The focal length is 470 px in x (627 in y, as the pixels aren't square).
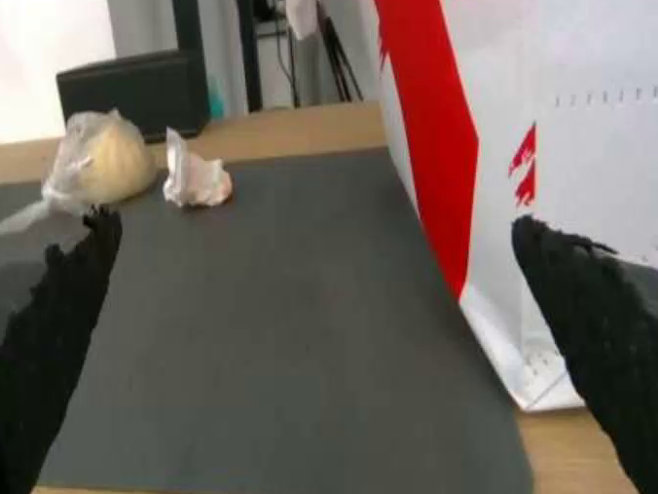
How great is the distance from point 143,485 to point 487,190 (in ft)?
0.577

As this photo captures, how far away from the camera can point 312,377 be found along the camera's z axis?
0.821 feet

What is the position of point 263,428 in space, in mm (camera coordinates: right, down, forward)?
(-32, 64, 224)

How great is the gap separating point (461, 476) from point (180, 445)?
0.124 meters

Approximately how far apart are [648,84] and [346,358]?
0.524 ft

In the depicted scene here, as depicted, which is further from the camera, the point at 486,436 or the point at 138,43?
the point at 138,43

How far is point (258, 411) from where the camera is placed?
0.233 metres

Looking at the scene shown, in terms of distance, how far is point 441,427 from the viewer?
0.220 meters

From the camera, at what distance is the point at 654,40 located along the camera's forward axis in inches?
6.96

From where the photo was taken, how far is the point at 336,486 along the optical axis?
0.198 metres

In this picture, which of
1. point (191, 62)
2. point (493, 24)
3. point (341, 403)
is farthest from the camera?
point (191, 62)

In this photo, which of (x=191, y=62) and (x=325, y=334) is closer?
(x=325, y=334)

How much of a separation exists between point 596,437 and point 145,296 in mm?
270

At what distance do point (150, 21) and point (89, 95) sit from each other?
294 millimetres

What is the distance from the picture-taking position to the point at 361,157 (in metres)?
0.538

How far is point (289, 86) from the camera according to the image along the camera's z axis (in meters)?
2.011

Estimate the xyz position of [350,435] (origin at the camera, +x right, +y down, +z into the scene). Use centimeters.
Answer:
(0.9, 6.4, 21.8)

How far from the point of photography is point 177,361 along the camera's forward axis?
0.267 meters

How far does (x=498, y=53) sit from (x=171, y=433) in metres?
0.191

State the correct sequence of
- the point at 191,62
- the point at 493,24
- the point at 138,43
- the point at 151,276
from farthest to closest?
1. the point at 138,43
2. the point at 191,62
3. the point at 151,276
4. the point at 493,24

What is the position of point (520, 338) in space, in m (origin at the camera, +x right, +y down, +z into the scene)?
(0.080, 0.029, 0.212)

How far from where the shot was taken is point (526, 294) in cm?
20.4

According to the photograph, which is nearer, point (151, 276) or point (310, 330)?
point (310, 330)
